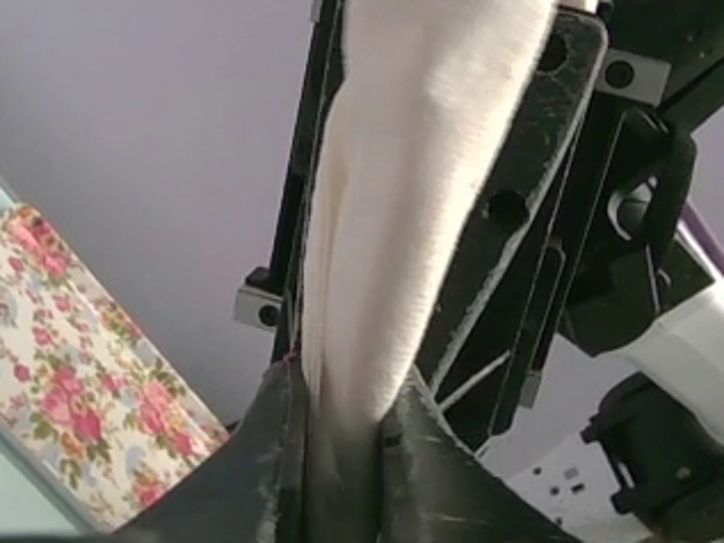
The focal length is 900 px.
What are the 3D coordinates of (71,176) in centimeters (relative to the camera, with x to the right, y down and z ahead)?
(-27.1, -8.8, 83.0)

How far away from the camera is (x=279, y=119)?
2.637ft

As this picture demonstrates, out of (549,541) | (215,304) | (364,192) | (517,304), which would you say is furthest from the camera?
(215,304)

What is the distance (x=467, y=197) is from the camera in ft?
0.358

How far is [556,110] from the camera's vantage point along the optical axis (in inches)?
7.05

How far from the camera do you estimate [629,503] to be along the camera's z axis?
1.773 ft

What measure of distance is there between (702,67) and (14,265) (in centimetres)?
58.4

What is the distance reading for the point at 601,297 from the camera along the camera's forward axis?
30.7 cm

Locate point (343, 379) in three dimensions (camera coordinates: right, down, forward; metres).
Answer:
(-0.002, 0.014, 0.116)

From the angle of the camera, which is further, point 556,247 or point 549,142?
point 556,247

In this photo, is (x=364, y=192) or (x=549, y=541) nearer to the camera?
(x=549, y=541)

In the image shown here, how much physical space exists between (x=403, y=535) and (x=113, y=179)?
794 millimetres

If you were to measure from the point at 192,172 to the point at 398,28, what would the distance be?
74.3cm

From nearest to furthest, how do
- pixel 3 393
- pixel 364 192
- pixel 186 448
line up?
pixel 364 192 < pixel 3 393 < pixel 186 448

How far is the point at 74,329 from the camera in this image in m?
0.733

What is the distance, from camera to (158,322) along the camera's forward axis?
883 mm

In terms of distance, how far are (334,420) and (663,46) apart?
184 millimetres

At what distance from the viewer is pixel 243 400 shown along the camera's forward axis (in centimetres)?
91.2

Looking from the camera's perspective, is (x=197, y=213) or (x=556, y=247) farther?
(x=197, y=213)

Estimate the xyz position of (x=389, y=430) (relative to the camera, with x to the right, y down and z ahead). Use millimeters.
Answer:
(3, 20, 112)

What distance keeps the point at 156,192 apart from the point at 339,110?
2.447ft

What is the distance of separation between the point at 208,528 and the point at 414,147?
0.049 meters

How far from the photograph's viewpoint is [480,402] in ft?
0.687
